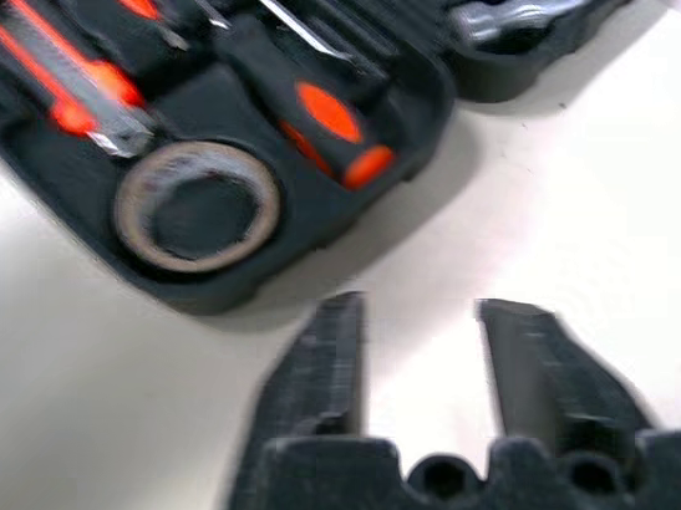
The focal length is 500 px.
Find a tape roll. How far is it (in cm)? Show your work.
Location: (187, 162)
Endpoints: (115, 207), (280, 207)
Size in pixels = 280 - 115 = 165 px
Actual size: about 5.8 cm
Depth = focal length * actual size / size in pixels = 500 * 5.8 / 165 = 17.6 cm
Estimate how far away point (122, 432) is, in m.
0.165
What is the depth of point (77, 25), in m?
0.203
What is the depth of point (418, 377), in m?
0.172
